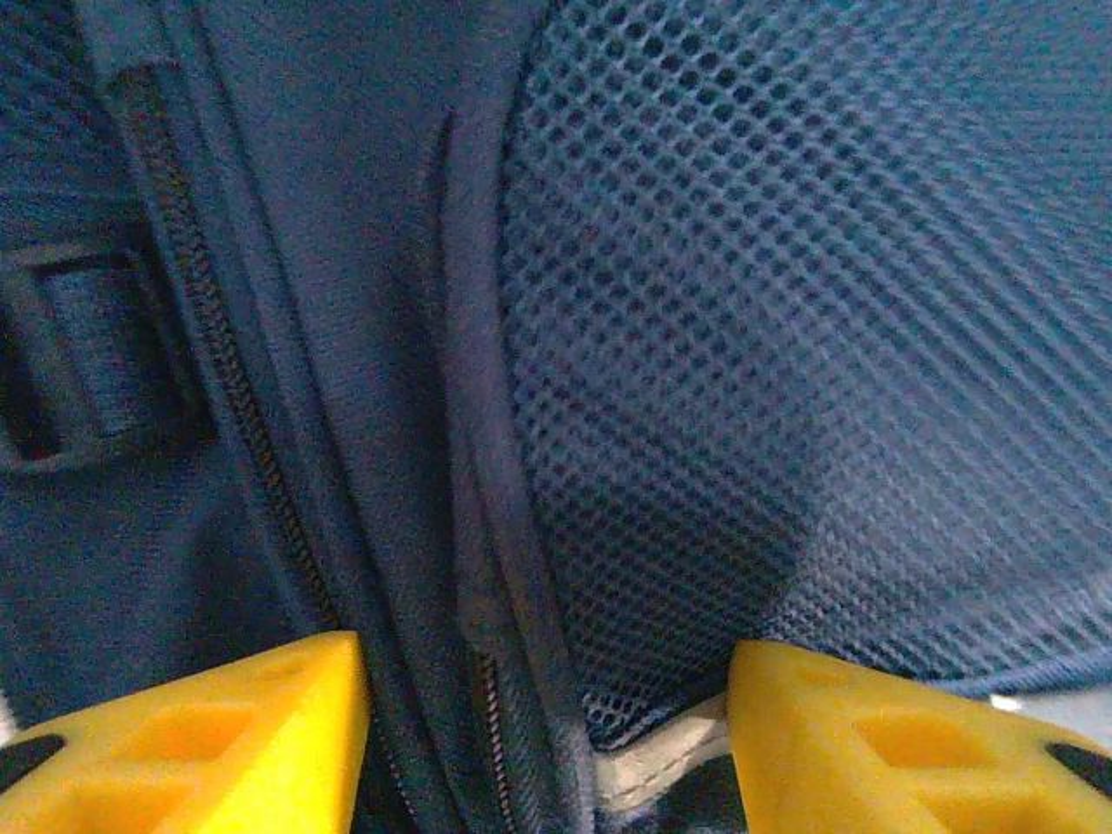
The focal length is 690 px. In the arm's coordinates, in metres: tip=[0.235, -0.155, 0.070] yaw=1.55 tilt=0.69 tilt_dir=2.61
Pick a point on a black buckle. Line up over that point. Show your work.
Black buckle: at (63, 308)
Going straight down, the gripper lands at: (550, 672)
Gap right in the image ≈ -0.068 m
Gap up in the image ≈ 0.052 m
Image right, in the arm's axes = (cos(yaw), sin(yaw)) = (cos(1.55), sin(1.55)) = (0.021, 1.000)
Image up, in the arm's axes = (-sin(yaw), cos(yaw)) = (-1.000, 0.021)
Move = gap right · image right + gap up · image up = -0.068 · (0.021, 1.000) + 0.052 · (-1.000, 0.021) = (-0.053, -0.067) m
Target = tip + move = (0.235, -0.155) + (-0.053, -0.067) = (0.182, -0.222) m
Distance to move = √((-0.053)² + (-0.067)²) = 0.085 m
Lined up already (within 0.02 m)? 0.085 ≥ 0.02, so no
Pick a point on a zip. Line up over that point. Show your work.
Zip: at (145, 117)
Going straight down, the gripper lands at: (550, 672)
Gap right in the image ≈ -0.057 m
Gap up in the image ≈ 0.075 m
Image right, in the arm's axes = (cos(yaw), sin(yaw)) = (cos(1.55), sin(1.55)) = (0.021, 1.000)
Image up, in the arm's axes = (-sin(yaw), cos(yaw)) = (-1.000, 0.021)
Move = gap right · image right + gap up · image up = -0.057 · (0.021, 1.000) + 0.075 · (-1.000, 0.021) = (-0.076, -0.055) m
Target = tip + move = (0.235, -0.155) + (-0.076, -0.055) = (0.159, -0.210) m
Distance to move = √((-0.076)² + (-0.055)²) = 0.094 m
Lined up already (within 0.02 m)? 0.094 ≥ 0.02, so no
